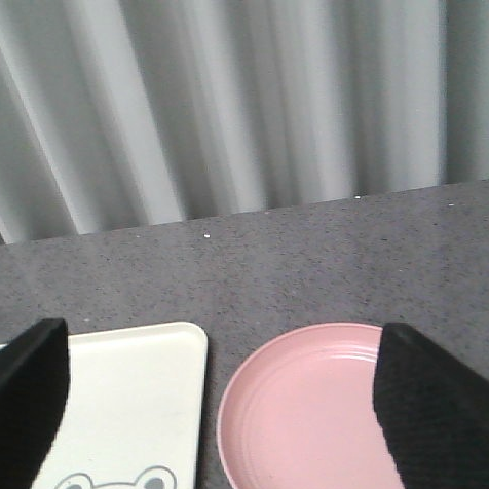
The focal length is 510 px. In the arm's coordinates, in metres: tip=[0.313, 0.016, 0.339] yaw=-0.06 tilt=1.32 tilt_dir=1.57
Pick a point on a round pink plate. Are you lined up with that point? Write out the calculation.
Round pink plate: at (299, 428)
Spot straight below the gripper: below the image
Gap right in the image ≈ 0.003 m
Gap up in the image ≈ 0.163 m
Image right, in the arm's axes = (cos(yaw), sin(yaw)) = (cos(-0.06), sin(-0.06)) = (0.998, -0.060)
Image up, in the arm's axes = (-sin(yaw), cos(yaw)) = (0.060, 0.998)
Move = gap right × image right + gap up × image up = 0.003 × (0.998, -0.060) + 0.163 × (0.060, 0.998) = (0.013, 0.162) m
New position = tip + move = (0.313, 0.016) + (0.013, 0.162) = (0.326, 0.178) m
Length of the move = √(0.013² + 0.162²) = 0.163 m
Lined up (within 0.02 m)? 0.163 ≥ 0.02, so no
